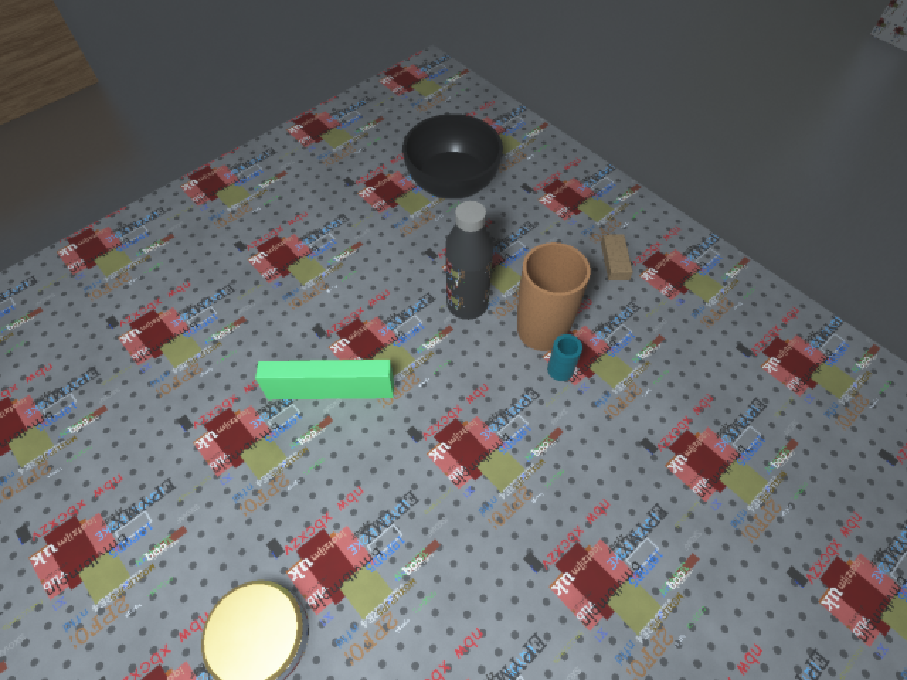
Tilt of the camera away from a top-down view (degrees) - 32°
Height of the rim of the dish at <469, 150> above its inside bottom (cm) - 4.7 cm
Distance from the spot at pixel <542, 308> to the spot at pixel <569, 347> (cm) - 6.9 cm
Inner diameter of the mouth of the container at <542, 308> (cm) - 6.1 cm
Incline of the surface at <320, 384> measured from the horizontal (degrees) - 89°
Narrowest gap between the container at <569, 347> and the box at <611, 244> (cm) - 12.9 cm
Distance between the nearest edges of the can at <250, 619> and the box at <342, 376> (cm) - 19.2 cm
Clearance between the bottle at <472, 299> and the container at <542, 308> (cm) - 3.6 cm
